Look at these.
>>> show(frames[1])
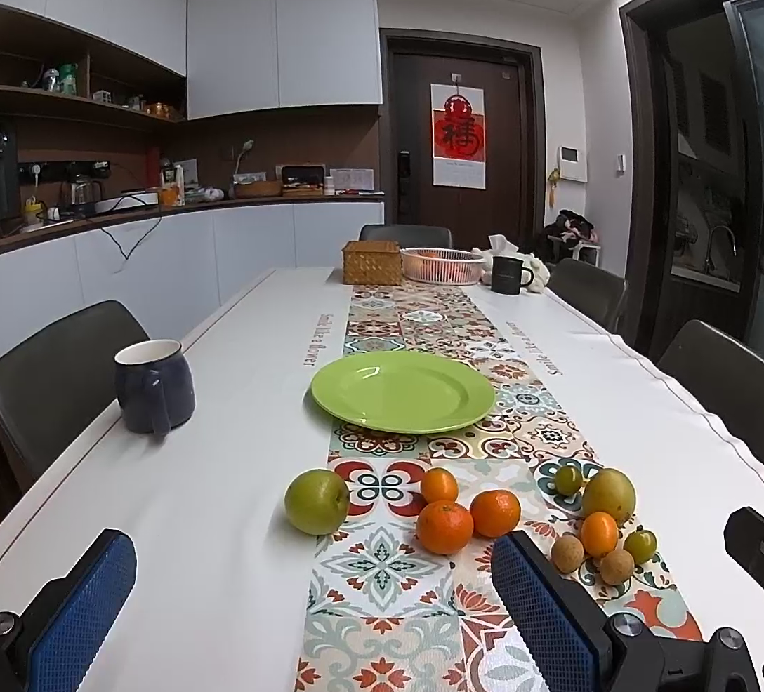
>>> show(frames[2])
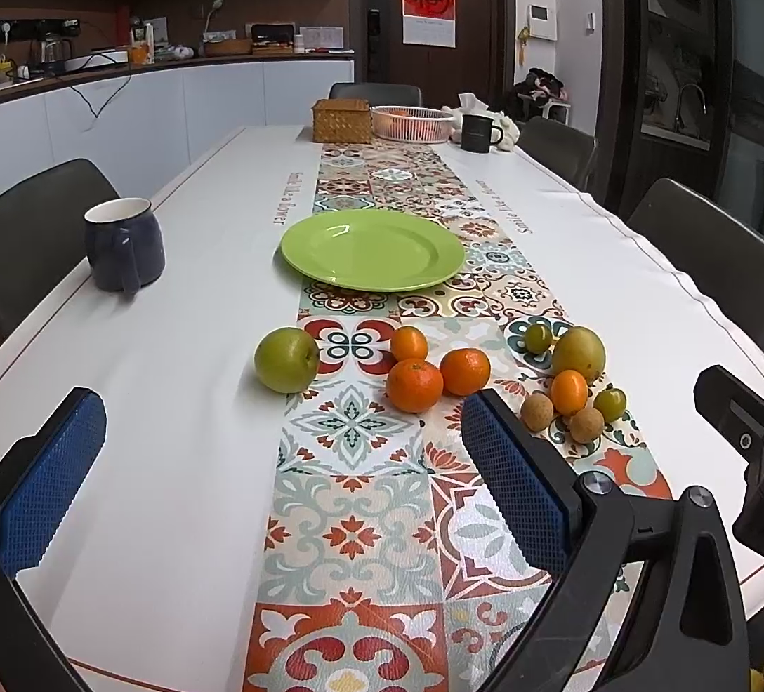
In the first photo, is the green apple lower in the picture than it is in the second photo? Yes
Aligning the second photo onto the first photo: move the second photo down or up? Down
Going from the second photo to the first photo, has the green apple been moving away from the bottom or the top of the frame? The top
